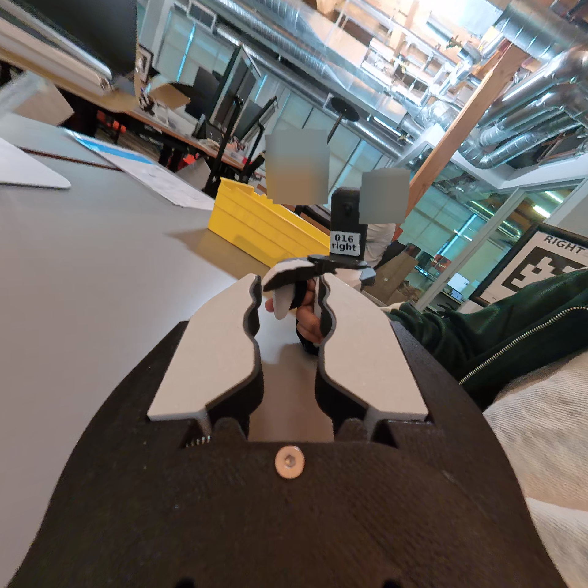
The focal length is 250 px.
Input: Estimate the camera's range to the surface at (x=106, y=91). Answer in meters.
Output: Approximately 0.28 meters.
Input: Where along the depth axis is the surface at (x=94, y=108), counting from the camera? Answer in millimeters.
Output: Approximately 1950 millimeters.
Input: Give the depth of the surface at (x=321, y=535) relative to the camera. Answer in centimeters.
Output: Approximately 4 centimeters.
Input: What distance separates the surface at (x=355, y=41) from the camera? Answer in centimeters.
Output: Approximately 374 centimeters.
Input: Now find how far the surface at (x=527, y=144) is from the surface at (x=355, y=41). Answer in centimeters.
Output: Approximately 290 centimeters.
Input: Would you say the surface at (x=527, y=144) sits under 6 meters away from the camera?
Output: Yes.
